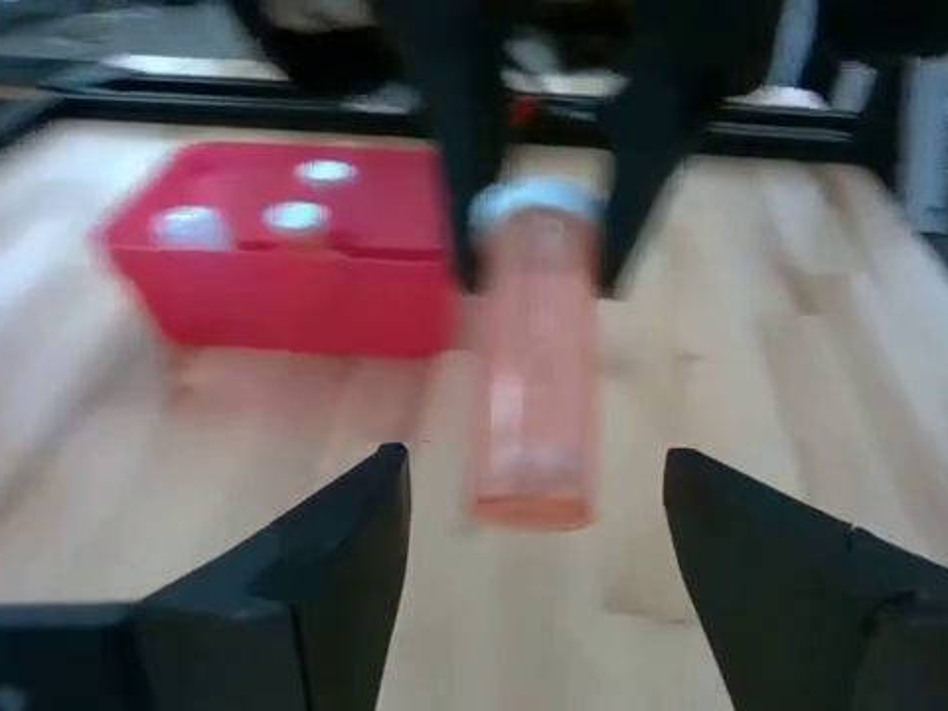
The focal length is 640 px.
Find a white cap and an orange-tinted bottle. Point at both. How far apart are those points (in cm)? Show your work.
White cap: at (542, 190), depth ≈ 11.9 cm
Orange-tinted bottle: at (532, 473), depth ≈ 10.1 cm
Gap in the image plane ≈ 4.9 cm
Depth gap = 11.9 - 10.1 = 1.8 cm
Straight-line distance = sqrt(gap in the image plane^2 + depth gap^2) = sqrt(4.9^2 + 1.8^2) = 5.2 cm
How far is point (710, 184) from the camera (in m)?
0.494
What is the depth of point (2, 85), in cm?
274.5
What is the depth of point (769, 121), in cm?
55.0
